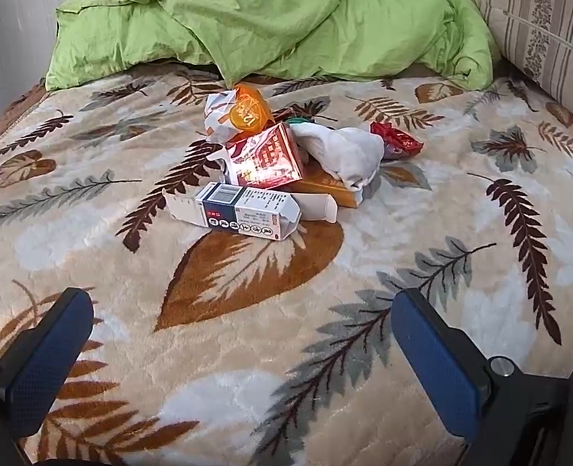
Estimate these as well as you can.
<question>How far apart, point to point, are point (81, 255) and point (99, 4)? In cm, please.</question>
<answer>66.0 cm.</answer>
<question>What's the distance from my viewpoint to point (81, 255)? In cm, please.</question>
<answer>27.5 cm.</answer>
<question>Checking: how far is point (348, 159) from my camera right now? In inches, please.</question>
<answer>12.2 in.</answer>
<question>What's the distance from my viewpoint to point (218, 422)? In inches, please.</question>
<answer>7.4 in.</answer>
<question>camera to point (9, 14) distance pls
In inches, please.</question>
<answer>26.7 in.</answer>
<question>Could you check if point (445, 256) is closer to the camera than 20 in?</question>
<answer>Yes.</answer>
